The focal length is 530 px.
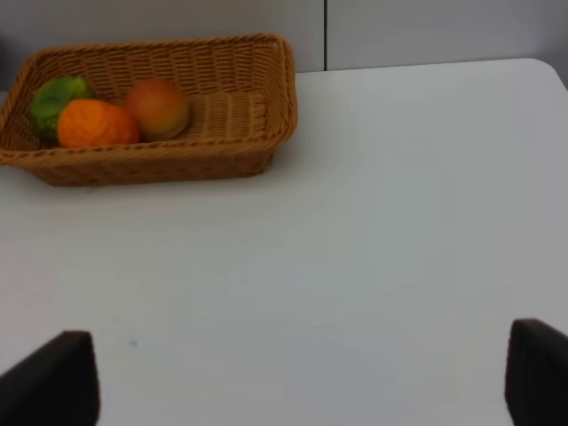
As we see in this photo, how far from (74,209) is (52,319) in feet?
0.42

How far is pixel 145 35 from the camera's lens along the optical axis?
621 mm

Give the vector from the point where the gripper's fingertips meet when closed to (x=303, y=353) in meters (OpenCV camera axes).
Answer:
(0.011, 0.073, 0.287)

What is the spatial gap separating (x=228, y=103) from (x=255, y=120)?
1.95 inches

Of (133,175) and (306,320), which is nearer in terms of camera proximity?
(306,320)

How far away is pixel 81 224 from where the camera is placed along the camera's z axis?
0.52 meters

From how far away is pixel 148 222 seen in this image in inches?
20.17

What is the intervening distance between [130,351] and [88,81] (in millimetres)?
348

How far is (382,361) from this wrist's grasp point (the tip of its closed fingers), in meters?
0.30

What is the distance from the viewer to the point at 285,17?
2.001 ft

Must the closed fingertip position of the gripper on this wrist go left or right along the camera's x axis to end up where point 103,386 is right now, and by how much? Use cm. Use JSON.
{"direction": "left", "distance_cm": 13.8}

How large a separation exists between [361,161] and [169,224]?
20.4 cm

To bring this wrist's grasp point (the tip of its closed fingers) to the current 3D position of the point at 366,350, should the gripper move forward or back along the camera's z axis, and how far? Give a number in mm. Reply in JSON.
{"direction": "forward", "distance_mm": 286}

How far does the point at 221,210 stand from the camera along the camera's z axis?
0.52 meters

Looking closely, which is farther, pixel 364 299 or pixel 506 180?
pixel 506 180

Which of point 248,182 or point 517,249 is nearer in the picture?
point 517,249

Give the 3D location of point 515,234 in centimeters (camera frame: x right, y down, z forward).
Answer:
(20.3, 1.6, 47.1)

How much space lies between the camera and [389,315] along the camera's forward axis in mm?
425

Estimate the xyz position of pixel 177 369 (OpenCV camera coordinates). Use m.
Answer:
(-0.079, 0.115, 0.406)

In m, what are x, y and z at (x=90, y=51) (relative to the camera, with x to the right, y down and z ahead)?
(-0.216, -0.185, 0.606)

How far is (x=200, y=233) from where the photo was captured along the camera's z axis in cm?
49.8

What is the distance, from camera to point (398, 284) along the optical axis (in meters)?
0.44

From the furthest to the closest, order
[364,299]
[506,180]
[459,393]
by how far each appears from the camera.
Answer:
[506,180]
[364,299]
[459,393]

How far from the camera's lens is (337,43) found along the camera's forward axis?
636 millimetres

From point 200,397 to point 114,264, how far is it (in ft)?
0.51

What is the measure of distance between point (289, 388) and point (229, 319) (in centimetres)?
7.6

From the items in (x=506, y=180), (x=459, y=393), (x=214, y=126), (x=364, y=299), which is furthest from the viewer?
(x=214, y=126)
